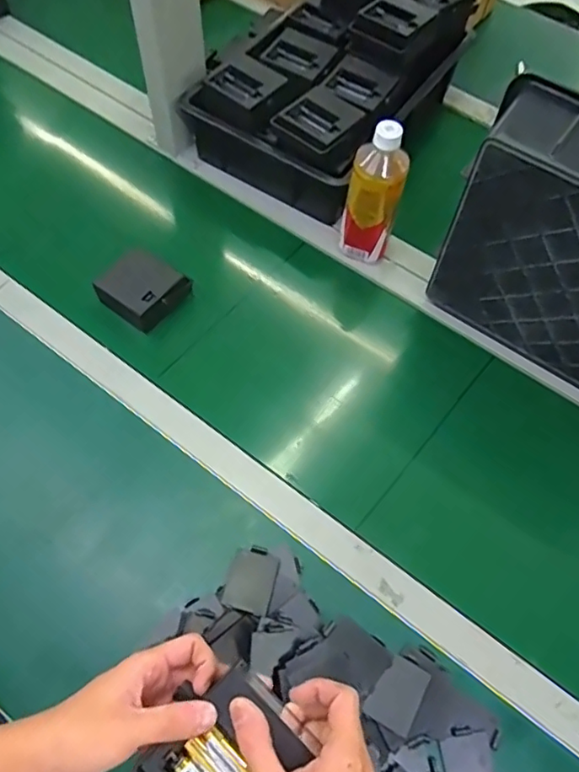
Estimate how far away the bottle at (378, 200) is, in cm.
70.7
